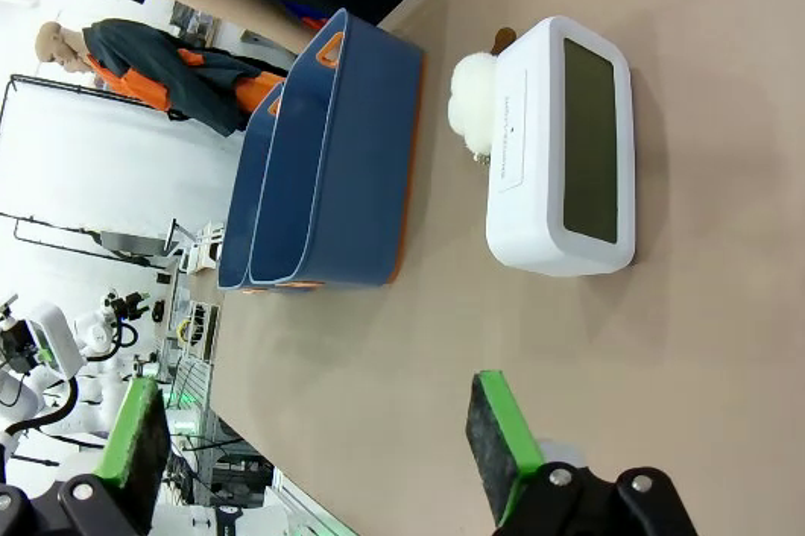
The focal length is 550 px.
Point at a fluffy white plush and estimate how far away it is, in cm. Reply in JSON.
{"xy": [471, 87], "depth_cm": 38.6}
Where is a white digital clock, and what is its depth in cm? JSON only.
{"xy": [562, 154], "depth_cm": 25.3}
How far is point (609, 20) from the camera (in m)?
0.320
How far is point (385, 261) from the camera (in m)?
0.508
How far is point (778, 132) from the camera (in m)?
0.203
